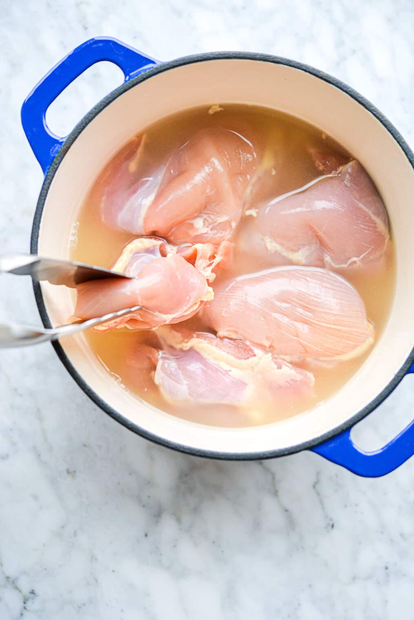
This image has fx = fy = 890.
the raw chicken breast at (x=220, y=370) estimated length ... 118 millimetres
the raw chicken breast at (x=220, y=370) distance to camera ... 591 millimetres
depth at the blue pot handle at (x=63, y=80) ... 529 millimetres
